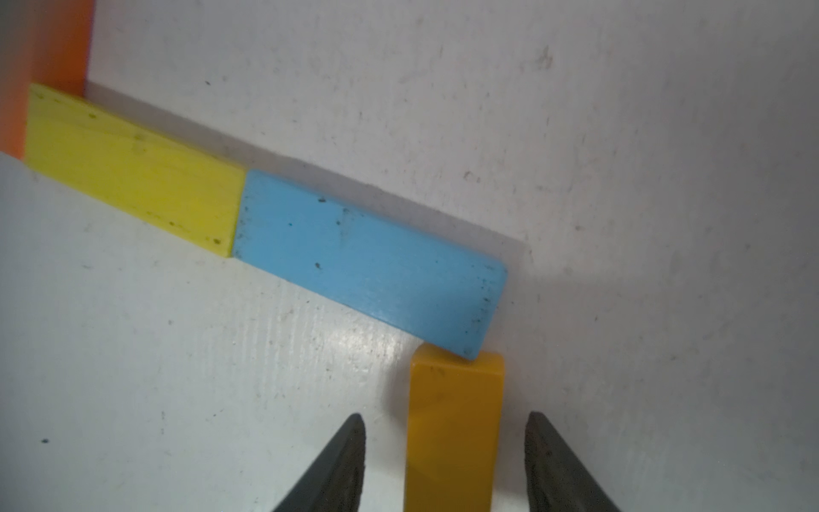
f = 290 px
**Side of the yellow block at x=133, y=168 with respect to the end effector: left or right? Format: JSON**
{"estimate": "left"}

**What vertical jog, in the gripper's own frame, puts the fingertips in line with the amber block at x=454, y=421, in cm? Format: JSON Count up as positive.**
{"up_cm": 1.3}

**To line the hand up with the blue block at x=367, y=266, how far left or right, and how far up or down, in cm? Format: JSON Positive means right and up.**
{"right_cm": -2.2, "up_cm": 4.9}

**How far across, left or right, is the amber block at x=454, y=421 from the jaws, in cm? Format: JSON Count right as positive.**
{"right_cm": 0.3}

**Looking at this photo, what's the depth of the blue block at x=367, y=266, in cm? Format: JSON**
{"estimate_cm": 8.5}

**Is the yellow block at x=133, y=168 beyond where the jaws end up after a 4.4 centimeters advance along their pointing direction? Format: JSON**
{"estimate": false}

